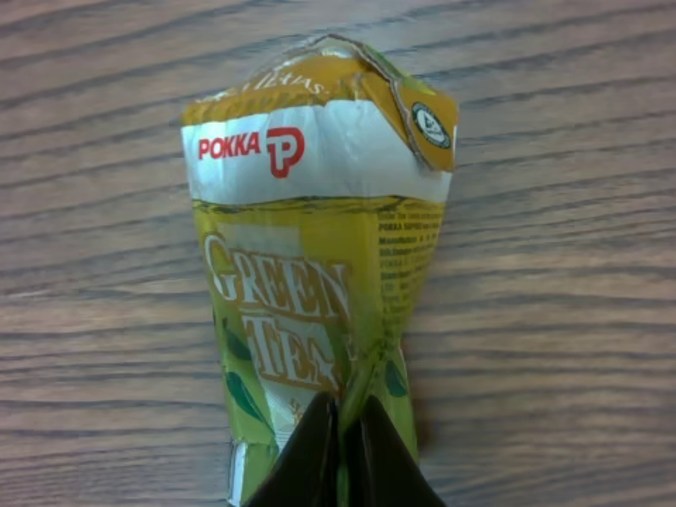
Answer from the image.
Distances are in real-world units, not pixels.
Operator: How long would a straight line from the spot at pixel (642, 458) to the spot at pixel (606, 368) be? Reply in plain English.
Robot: ~33 mm
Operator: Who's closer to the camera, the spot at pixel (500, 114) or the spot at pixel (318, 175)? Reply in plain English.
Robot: the spot at pixel (318, 175)
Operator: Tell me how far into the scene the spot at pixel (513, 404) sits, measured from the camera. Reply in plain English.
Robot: Estimated at 140 mm.
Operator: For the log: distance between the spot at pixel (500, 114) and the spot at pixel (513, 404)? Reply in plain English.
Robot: It's about 87 mm.
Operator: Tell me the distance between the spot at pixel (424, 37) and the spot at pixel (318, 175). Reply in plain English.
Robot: Approximately 70 mm.
